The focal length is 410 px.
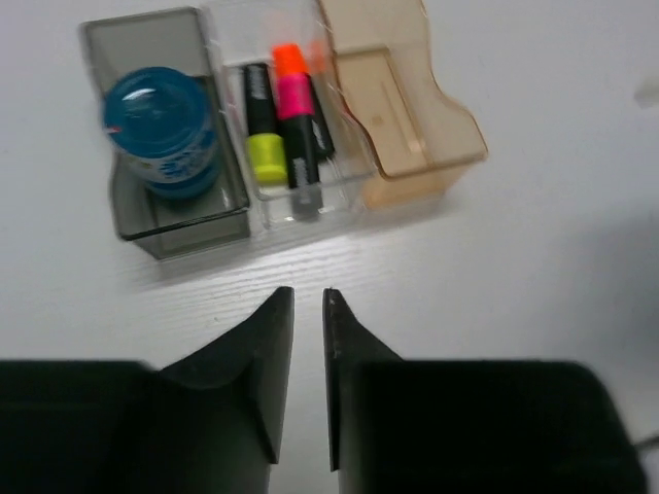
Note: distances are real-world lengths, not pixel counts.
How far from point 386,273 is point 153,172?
180 millimetres

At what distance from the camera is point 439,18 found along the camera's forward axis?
38.6cm

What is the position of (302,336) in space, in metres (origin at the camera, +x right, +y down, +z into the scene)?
(-0.014, 0.061, 0.293)

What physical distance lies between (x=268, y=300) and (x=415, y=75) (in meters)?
0.289

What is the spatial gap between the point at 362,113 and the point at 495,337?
0.696ft

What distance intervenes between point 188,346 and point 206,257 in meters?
0.065

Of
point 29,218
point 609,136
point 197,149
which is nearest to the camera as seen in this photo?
point 197,149

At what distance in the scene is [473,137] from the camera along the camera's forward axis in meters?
0.281

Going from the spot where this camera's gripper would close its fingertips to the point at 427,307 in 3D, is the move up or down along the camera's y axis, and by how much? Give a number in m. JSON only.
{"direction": "down", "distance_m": 0.026}

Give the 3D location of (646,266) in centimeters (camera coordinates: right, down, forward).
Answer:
(27.1, 1.3, 33.4)

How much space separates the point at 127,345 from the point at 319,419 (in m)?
0.144

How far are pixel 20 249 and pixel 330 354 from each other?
30.1 cm

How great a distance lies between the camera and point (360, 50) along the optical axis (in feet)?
1.200

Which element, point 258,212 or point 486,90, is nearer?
point 258,212

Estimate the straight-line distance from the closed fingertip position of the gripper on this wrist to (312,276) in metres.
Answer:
0.156

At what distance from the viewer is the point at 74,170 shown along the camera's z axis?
0.310m

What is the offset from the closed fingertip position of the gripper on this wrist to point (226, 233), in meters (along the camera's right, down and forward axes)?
(-0.061, -0.029, 0.132)

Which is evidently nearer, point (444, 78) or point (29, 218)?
point (29, 218)

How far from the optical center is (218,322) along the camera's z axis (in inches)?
11.42

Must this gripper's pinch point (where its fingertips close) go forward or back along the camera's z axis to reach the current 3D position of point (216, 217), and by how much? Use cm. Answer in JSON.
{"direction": "forward", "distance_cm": 9.6}

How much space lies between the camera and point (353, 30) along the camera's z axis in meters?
0.368

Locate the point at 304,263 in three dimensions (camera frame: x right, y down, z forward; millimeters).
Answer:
(-13, 10, 308)

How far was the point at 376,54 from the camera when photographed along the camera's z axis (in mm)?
367

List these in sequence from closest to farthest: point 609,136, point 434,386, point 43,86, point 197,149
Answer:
point 434,386, point 197,149, point 43,86, point 609,136

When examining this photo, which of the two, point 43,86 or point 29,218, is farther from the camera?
point 43,86

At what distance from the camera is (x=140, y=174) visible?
268mm

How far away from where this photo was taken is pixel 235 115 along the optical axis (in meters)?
0.292
